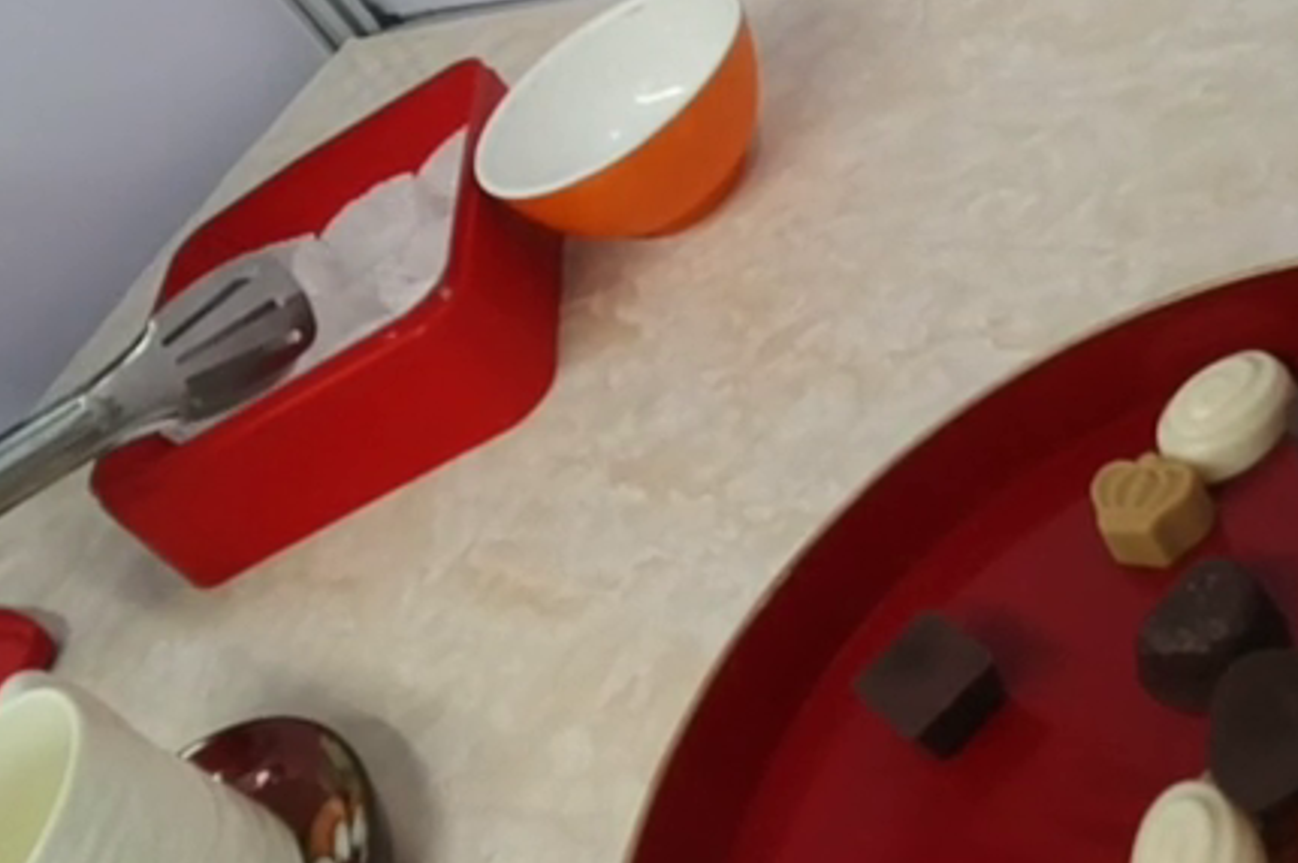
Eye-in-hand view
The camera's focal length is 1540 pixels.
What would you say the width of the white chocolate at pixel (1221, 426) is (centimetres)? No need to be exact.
3 centimetres.
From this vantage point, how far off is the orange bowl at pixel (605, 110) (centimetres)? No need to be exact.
60 centimetres.
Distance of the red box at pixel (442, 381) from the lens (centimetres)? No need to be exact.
52 centimetres.
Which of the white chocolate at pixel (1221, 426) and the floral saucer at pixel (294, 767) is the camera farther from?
The floral saucer.
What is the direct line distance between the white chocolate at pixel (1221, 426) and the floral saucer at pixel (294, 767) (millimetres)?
294 millimetres.
